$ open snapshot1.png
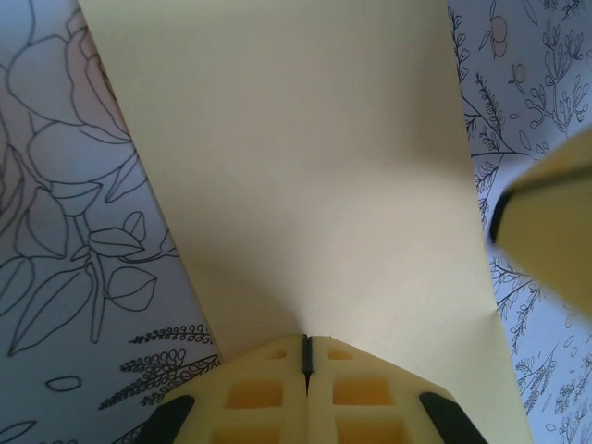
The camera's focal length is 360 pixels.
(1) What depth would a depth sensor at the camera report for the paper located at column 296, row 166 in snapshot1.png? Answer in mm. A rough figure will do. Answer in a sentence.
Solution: The depth of the paper located at column 296, row 166 in snapshot1.png is 88 millimetres.
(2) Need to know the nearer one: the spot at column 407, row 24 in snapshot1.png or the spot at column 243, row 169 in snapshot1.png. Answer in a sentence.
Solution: Between the spot at column 407, row 24 in snapshot1.png and the spot at column 243, row 169 in snapshot1.png, the one closer to the camera is the spot at column 243, row 169 in snapshot1.png.
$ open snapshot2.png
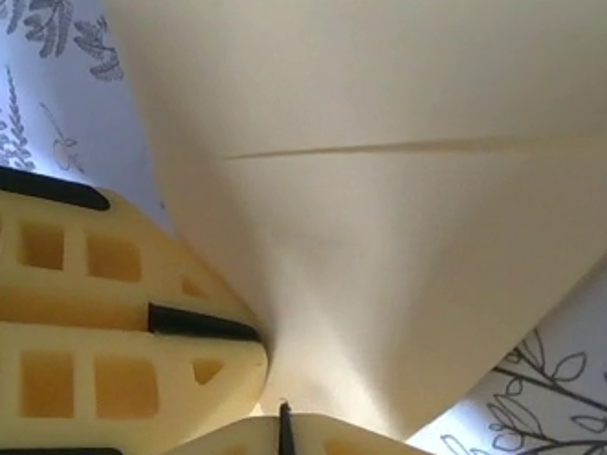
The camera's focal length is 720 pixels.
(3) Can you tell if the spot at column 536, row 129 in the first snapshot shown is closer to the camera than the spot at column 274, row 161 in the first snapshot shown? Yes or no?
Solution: No
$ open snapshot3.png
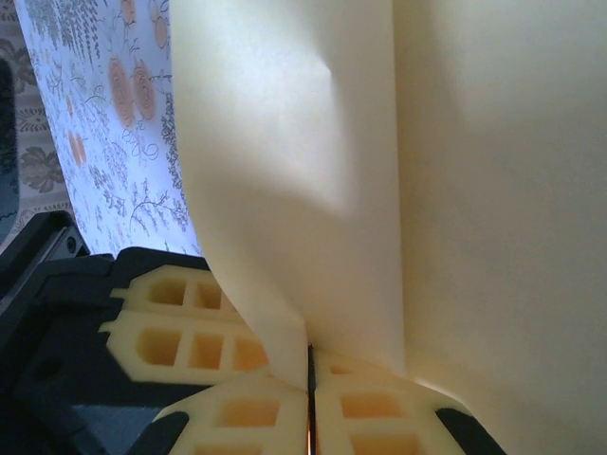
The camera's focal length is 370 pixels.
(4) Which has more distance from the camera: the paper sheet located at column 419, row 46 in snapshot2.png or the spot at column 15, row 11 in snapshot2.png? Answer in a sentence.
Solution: Between the spot at column 15, row 11 in snapshot2.png and the paper sheet located at column 419, row 46 in snapshot2.png, the more distant from the lens is the spot at column 15, row 11 in snapshot2.png.
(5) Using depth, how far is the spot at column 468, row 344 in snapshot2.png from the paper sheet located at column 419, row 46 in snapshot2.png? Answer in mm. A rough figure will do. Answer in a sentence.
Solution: From the spot at column 468, row 344 in snapshot2.png to the paper sheet located at column 419, row 46 in snapshot2.png it is 38 millimetres.
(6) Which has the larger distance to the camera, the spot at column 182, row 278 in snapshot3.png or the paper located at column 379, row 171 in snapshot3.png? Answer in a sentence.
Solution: Between the spot at column 182, row 278 in snapshot3.png and the paper located at column 379, row 171 in snapshot3.png, the more distant from the lens is the spot at column 182, row 278 in snapshot3.png.
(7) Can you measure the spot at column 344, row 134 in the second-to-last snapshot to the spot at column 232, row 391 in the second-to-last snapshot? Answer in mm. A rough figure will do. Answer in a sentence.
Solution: Measured point to point, the spot at column 344, row 134 in the second-to-last snapshot and the spot at column 232, row 391 in the second-to-last snapshot are 47 millimetres apart.
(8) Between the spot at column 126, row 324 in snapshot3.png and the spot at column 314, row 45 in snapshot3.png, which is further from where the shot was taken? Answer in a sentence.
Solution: Looking at the spot at column 314, row 45 in snapshot3.png and the spot at column 126, row 324 in snapshot3.png, the one further back is the spot at column 126, row 324 in snapshot3.png.
